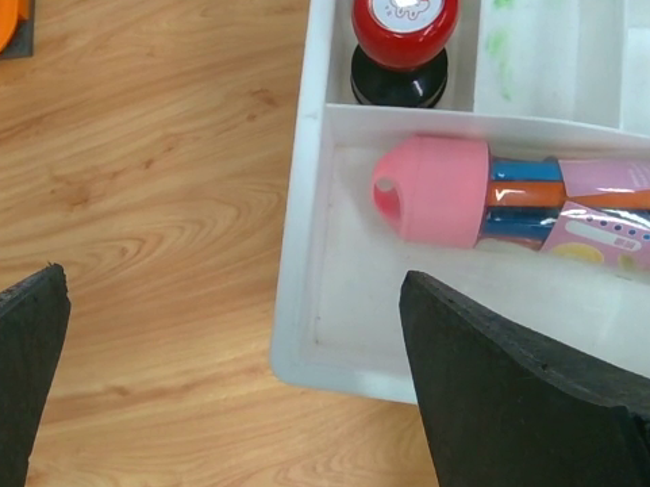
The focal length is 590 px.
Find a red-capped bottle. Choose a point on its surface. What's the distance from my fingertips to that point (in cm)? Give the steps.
Where the fingertips would meet: pixel (233, 281), depth ≈ 14.9 cm
Red-capped bottle: pixel (406, 7), depth ≈ 19.1 cm
Ahead = object depth - fingertip depth = 19.1 - 14.9 = 4.2 cm
Right of the fingertips ≈ 5.6 cm
Down from the fingertips ≈ -8.5 cm
Straight-line distance = √(ahead² + right² + down²) = √(4.2² + 5.6² + (-8.5)²) = 11.0 cm
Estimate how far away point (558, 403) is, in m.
0.078
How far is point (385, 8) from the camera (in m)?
0.192
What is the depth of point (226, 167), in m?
0.488
